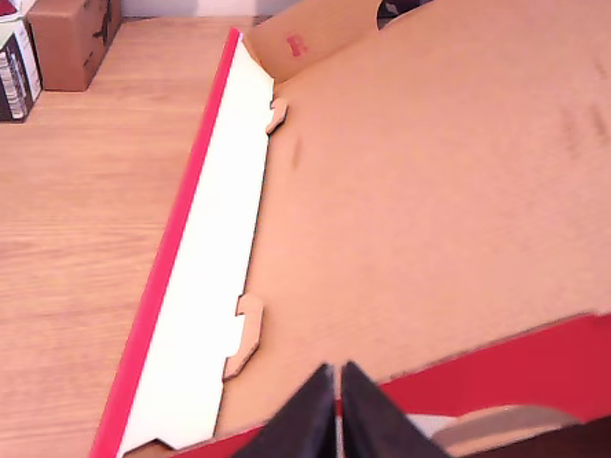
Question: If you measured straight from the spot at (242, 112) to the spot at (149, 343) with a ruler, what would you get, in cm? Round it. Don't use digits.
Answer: twenty centimetres

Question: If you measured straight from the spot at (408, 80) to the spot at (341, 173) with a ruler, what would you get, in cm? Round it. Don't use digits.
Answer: eight centimetres

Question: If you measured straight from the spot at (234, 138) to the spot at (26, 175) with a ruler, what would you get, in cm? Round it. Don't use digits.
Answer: thirteen centimetres

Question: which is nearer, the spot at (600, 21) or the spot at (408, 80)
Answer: the spot at (600, 21)

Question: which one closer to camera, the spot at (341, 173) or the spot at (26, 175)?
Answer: the spot at (341, 173)

